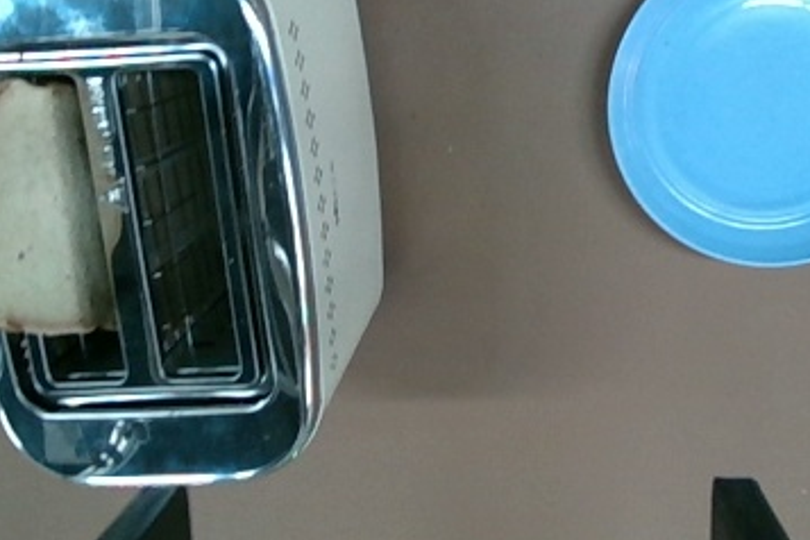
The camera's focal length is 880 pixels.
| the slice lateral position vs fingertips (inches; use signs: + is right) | -7.3 |
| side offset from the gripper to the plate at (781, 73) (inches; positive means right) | 6.6 |
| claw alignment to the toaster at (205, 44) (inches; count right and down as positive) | [-4.4, -3.7] |
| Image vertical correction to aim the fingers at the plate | up |
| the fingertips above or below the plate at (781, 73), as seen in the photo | below |
